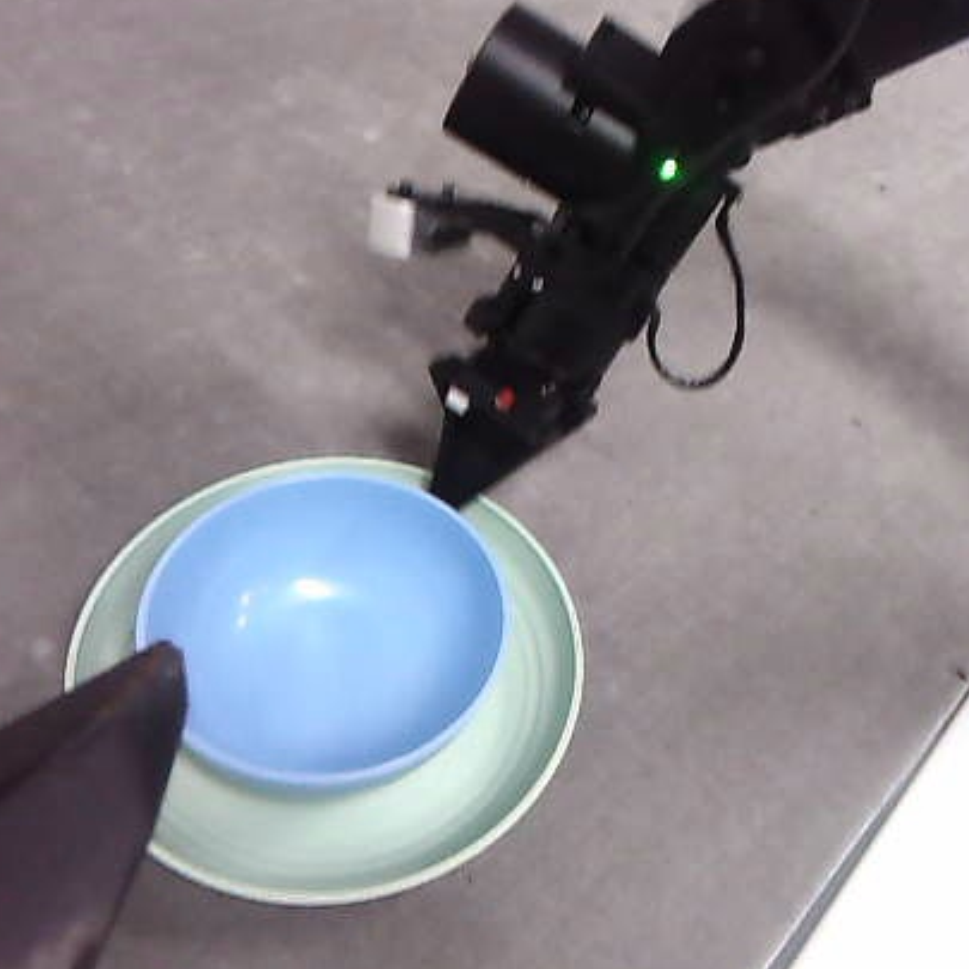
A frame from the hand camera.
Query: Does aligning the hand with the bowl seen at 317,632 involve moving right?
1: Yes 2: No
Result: 2
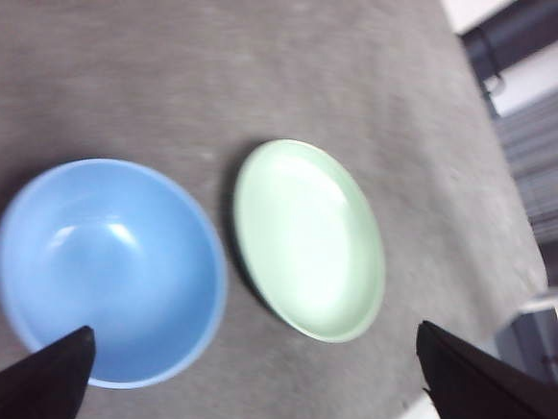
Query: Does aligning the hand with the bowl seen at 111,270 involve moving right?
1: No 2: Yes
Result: 1
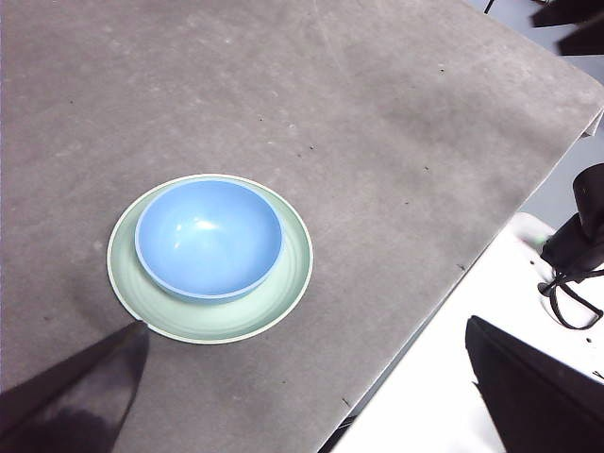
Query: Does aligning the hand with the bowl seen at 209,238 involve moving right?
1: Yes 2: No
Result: 2
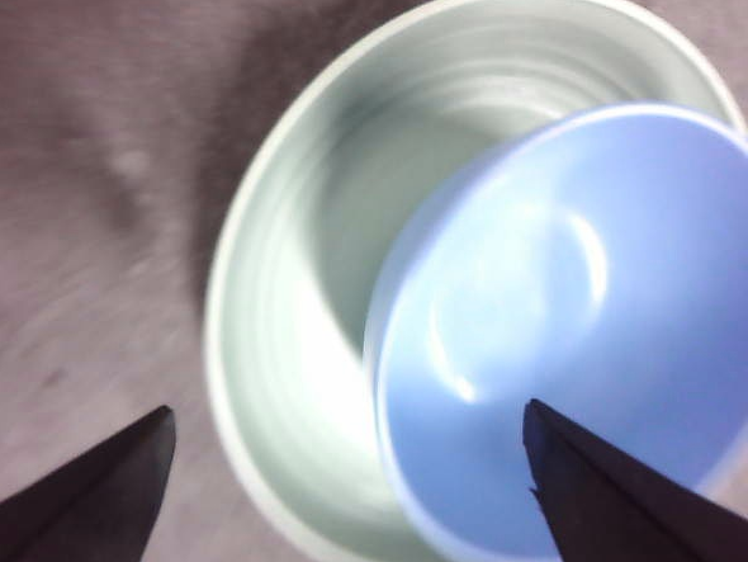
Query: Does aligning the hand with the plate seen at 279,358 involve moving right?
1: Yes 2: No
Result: 2
